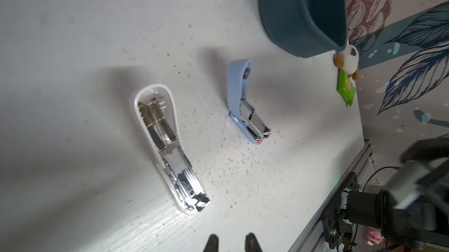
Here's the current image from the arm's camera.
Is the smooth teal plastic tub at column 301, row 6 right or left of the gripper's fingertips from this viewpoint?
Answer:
right
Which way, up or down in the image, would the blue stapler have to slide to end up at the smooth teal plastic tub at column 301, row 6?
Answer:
up
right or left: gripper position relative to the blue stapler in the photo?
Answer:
left
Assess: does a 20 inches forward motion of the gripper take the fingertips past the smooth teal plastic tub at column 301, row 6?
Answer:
yes
